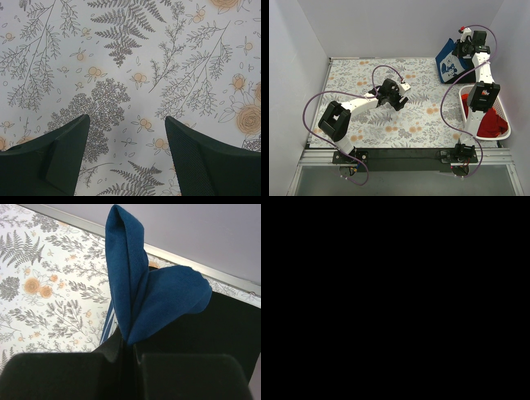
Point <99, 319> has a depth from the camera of 36.4 centimetres.
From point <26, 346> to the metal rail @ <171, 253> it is 40.5 centimetres.
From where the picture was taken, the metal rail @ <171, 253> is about 38.5 centimetres away.
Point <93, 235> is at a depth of 39.8 centimetres.
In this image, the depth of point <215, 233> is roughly 28.7 centimetres.
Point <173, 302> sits 10.5 centimetres from the camera.
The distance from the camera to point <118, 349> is 8.2 centimetres.
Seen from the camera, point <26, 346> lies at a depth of 36.7 centimetres.
